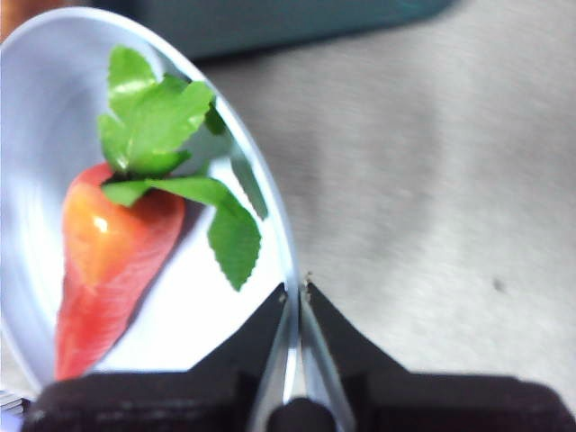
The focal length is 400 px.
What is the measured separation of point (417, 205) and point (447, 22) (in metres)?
0.092

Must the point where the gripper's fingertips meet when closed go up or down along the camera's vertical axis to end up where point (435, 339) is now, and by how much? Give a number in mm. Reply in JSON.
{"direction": "down", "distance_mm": 33}

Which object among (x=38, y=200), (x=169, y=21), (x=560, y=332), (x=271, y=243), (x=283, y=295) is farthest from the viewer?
(x=169, y=21)

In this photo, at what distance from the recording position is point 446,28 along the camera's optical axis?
0.202 m

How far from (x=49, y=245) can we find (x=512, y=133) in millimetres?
235

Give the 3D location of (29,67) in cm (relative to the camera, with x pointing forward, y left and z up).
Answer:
(16.9, 11.0, 6.1)

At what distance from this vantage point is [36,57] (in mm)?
165

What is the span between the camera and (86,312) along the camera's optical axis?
0.170 metres

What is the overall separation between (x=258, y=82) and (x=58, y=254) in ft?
0.484

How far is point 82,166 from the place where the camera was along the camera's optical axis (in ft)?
0.647

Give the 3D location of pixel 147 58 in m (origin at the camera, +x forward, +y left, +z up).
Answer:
(0.152, 0.055, 0.058)

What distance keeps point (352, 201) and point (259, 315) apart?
0.422ft

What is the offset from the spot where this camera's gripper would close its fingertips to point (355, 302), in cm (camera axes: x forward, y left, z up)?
(9.7, -3.2, -1.8)

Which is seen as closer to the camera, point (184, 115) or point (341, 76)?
point (184, 115)

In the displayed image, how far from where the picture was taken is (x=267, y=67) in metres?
0.246

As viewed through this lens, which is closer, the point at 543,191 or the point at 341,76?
the point at 543,191

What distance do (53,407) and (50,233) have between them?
0.184m

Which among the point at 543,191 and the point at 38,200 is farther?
the point at 38,200

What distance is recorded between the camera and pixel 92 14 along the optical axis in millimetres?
140

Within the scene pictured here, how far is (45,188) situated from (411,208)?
0.185 meters

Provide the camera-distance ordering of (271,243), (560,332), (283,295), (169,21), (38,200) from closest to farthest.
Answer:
(283,295)
(271,243)
(560,332)
(38,200)
(169,21)

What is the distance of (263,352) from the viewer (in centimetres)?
8.7

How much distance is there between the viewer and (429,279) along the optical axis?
0.669 feet

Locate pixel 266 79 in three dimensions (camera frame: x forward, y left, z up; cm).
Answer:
(24.6, 1.7, 8.2)

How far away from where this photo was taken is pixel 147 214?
0.159m

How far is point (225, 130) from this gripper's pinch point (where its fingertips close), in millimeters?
72

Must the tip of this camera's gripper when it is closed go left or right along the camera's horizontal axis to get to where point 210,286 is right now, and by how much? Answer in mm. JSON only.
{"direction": "left", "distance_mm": 38}
